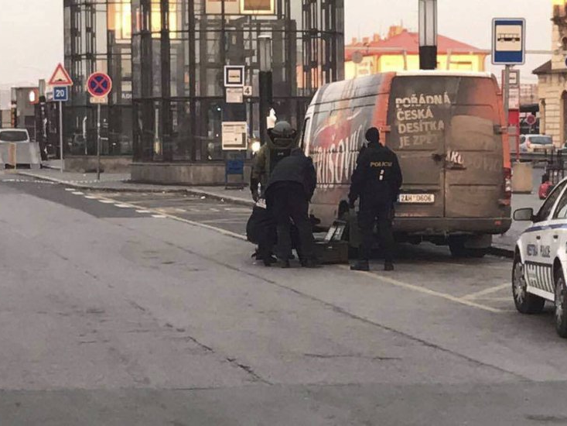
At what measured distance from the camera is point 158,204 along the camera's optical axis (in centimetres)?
3451

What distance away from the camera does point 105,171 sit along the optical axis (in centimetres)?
5670

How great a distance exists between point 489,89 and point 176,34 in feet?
83.1

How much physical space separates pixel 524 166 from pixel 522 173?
1.29 feet

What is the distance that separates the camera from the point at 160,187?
4199 centimetres

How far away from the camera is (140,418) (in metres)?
8.63

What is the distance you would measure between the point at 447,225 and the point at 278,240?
7.04 feet

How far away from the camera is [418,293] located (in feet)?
52.6

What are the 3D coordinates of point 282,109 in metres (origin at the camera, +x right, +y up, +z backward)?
(-0.02, 2.93, -43.04)

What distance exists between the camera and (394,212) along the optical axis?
18.4m

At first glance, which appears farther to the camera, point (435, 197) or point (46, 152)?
point (46, 152)

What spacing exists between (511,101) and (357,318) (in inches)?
639

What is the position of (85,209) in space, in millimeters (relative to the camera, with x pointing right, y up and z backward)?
(-4156, 73, -31861)

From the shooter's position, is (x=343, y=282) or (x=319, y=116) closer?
(x=343, y=282)

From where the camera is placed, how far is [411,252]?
22.1 metres

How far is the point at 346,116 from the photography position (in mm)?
20334

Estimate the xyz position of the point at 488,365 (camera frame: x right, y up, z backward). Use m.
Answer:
(1.46, -1.09, -10.78)

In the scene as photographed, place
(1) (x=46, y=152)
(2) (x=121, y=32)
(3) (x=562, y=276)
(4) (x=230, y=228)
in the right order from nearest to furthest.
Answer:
1. (3) (x=562, y=276)
2. (4) (x=230, y=228)
3. (2) (x=121, y=32)
4. (1) (x=46, y=152)

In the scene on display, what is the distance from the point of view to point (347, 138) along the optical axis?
66.0 ft

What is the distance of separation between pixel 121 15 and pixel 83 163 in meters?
6.04

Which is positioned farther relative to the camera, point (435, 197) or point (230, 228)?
point (230, 228)

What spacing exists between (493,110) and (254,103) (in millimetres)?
23879

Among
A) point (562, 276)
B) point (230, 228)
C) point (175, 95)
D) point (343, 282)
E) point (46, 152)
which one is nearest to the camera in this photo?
point (562, 276)
